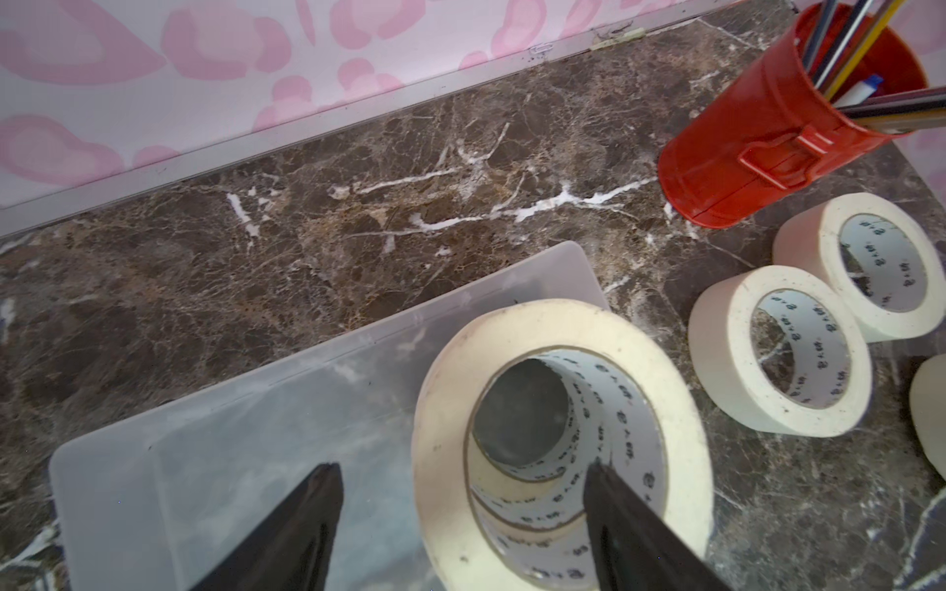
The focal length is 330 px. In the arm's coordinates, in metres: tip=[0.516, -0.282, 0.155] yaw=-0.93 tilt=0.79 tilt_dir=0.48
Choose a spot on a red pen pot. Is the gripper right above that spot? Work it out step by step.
Red pen pot: at (770, 138)
Spot straight below the gripper: (455, 469)
Gap right in the image ≈ 0.205 m
Gap up in the image ≈ 0.171 m
Image right, in the arm's axes = (cos(yaw), sin(yaw)) = (cos(-0.93), sin(-0.93)) = (0.598, -0.802)
Image up, in the arm's axes = (-sin(yaw), cos(yaw)) = (0.802, 0.598)
Move = gap right · image right + gap up · image up = 0.205 · (0.598, -0.802) + 0.171 · (0.802, 0.598) = (0.260, -0.062) m
Target = tip + move = (0.516, -0.282) + (0.260, -0.062) = (0.776, -0.344) m
Distance to move = √(0.260² + (-0.062)²) = 0.267 m
Lined up (within 0.02 m)? 0.267 ≥ 0.02, so no
